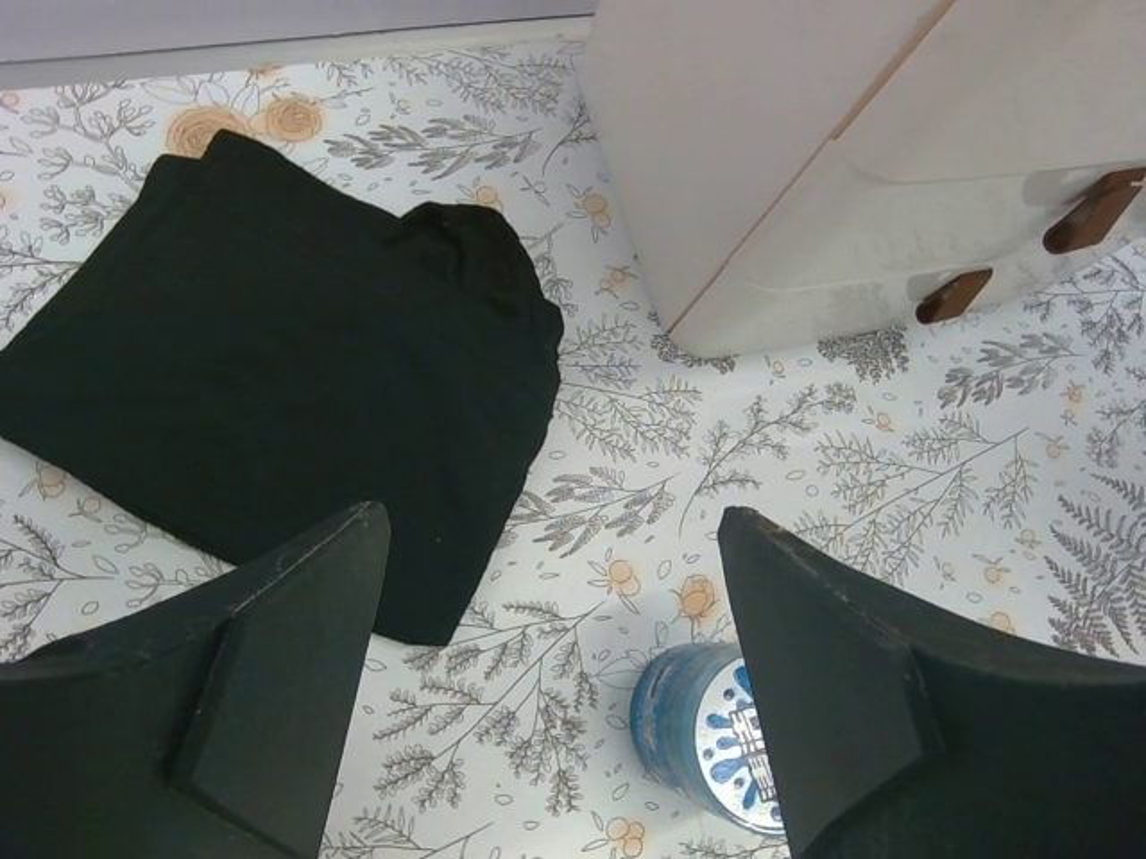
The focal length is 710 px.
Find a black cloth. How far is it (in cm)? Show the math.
Position in the image: (273, 353)
Edge pixels: (90, 259), (528, 465)
Span in pixels = sqrt((528 - 90)^2 + (465 - 259)^2) = 484 px
Actual span: about 21.1 cm
Depth = focal length * actual span / span in pixels = 710 * 21.1 / 484 = 31.0 cm
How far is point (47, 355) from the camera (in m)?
0.280
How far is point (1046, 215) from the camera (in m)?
0.282
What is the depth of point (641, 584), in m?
0.324
